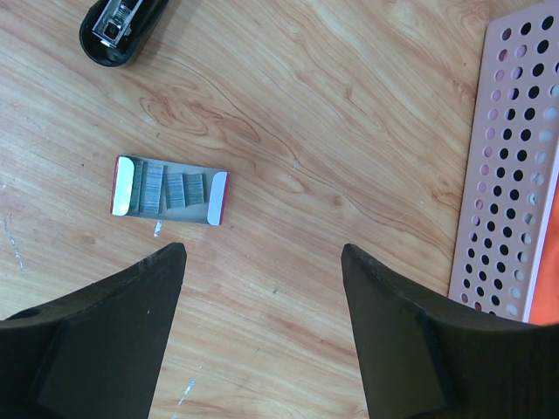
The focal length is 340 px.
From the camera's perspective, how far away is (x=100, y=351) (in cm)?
7.9

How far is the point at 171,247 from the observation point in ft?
0.449

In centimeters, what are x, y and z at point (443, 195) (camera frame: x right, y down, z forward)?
(15.1, -1.1, 30.6)

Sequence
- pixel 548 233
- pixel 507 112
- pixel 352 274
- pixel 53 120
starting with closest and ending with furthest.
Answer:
pixel 352 274, pixel 53 120, pixel 548 233, pixel 507 112

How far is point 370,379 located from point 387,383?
0.057ft

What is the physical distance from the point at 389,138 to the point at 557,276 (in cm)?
16.1

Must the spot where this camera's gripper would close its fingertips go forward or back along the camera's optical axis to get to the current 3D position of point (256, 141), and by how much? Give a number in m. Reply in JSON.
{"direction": "forward", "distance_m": 0.095}

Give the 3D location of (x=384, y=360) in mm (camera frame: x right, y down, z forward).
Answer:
(30, 42, 93)

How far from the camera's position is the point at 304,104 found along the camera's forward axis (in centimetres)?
24.8

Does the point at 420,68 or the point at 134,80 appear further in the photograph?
the point at 420,68

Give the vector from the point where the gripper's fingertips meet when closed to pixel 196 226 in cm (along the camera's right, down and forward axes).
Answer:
(-5.2, -0.6, 9.6)

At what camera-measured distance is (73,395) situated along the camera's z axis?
0.070m

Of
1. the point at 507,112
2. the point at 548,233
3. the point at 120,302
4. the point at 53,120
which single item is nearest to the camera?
the point at 120,302

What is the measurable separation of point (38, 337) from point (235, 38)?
213 millimetres

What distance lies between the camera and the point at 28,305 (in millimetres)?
223

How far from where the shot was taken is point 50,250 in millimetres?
220

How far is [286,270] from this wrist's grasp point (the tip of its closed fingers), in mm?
131

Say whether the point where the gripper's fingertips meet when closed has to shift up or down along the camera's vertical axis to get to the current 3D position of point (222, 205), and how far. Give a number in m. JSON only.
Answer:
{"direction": "up", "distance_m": 0.021}

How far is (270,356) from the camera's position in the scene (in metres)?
0.291

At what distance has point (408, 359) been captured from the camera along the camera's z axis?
0.252 ft

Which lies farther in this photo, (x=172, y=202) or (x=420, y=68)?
(x=420, y=68)

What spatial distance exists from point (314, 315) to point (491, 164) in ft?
0.635

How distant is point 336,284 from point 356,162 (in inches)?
4.14

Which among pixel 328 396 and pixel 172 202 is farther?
pixel 328 396

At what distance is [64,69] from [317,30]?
6.51 inches

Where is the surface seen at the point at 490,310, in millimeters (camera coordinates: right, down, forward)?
(180, 87, 283)

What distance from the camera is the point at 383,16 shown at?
0.250 m
